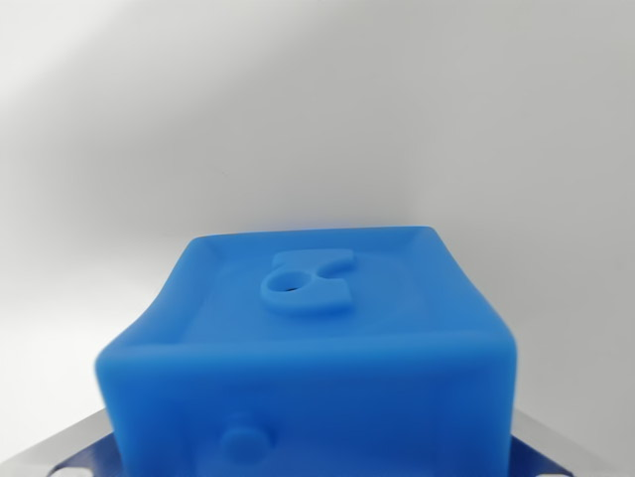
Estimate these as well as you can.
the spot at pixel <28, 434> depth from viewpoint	5.5 in
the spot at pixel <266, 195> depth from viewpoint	4.7 in
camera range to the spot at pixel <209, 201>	4.7 in
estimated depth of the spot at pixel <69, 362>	5.3 in
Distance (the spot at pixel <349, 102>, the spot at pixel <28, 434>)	4.9 in
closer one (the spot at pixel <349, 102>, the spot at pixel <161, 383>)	The spot at pixel <161, 383>
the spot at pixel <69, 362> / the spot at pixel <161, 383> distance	3.0 in
